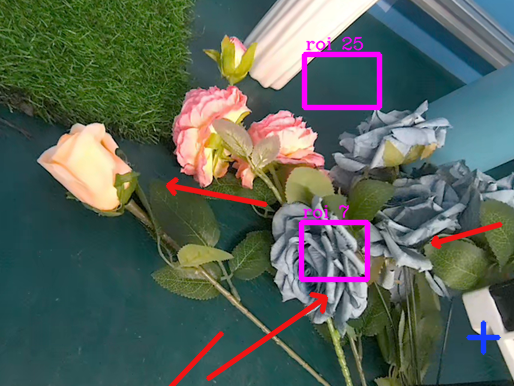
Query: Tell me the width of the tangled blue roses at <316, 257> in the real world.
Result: 0.06 meters
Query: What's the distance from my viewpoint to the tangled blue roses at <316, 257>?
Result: 0.29 meters
